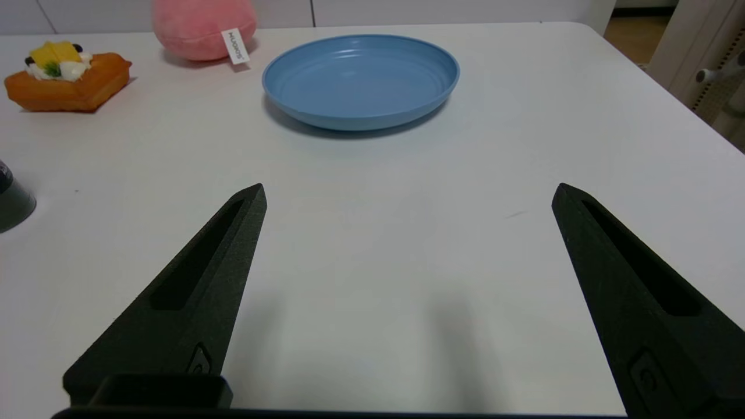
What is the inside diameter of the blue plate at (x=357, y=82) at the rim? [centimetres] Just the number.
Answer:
19.1
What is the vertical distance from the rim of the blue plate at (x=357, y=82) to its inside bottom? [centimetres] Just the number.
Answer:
2.2
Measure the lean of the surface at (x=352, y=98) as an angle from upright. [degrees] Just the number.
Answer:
89
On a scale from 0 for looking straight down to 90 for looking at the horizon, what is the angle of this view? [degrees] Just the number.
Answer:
47
